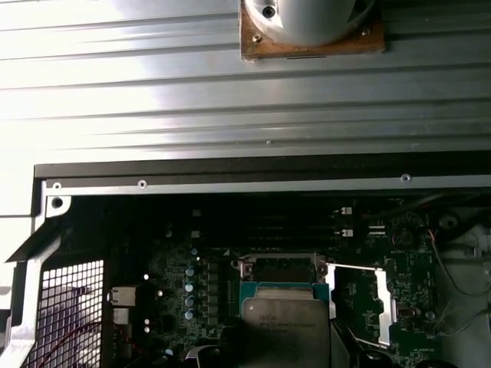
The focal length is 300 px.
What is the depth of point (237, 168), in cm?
15.9
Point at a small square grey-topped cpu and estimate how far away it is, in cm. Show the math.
Pixel: (287, 330)
Endpoints: (245, 332), (328, 332)
Apparent size = 328 - 245 = 83 px
Real size: about 3.6 cm
Distance = focal length * real size / apparent size = 300 * 3.6 / 83 = 13.0 cm
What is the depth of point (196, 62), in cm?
35.5
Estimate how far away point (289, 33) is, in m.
0.320
